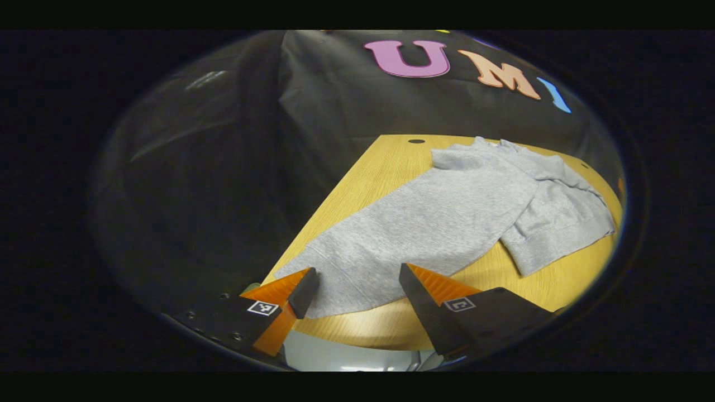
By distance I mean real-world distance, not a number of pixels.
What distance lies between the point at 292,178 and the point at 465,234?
67.1cm

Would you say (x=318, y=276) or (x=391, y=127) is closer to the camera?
(x=318, y=276)

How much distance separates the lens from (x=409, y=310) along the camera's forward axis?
10.9 centimetres

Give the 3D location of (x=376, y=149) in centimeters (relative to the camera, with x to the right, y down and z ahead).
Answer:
(4.9, -15.8, 43.0)

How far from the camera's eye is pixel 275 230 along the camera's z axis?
22.97 inches

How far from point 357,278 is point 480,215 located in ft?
0.508

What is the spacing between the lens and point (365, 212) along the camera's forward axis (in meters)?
0.203

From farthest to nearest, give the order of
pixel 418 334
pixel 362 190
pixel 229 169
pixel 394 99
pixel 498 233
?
pixel 394 99, pixel 229 169, pixel 362 190, pixel 498 233, pixel 418 334

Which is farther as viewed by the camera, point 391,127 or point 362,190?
point 391,127

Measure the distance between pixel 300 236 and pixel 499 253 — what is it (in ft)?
0.711

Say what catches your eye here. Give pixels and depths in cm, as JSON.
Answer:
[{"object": "table", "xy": [391, 162], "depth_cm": 34.9}]

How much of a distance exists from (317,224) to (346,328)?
136mm

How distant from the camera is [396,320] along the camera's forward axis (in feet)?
0.341

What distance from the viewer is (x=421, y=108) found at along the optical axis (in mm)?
535

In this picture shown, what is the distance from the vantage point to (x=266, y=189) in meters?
0.542

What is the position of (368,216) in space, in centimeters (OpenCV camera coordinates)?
(1.2, 1.4, 19.7)

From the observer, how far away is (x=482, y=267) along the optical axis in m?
0.125

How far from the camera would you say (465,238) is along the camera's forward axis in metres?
0.150
